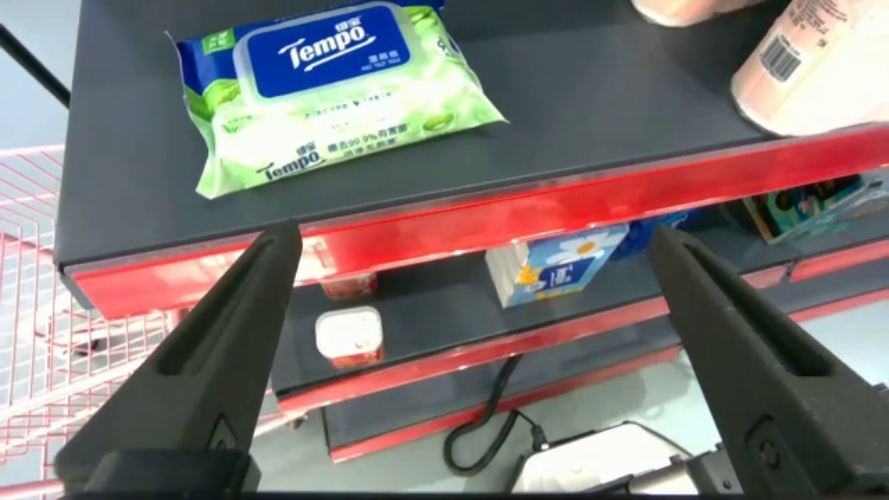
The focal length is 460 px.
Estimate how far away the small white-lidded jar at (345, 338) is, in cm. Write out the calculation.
True size: about 8.4 cm
Edge pixels: (318, 343), (382, 333)
Size in the image = sqrt((382 - 318)^2 + (343 - 333)^2) = 65 px
Depth = focal length * true size / size in the image = 460 * 8.4 / 65 = 59.4 cm
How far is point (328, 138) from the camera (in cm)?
28.3
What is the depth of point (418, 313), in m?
0.714
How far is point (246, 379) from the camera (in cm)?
9.3
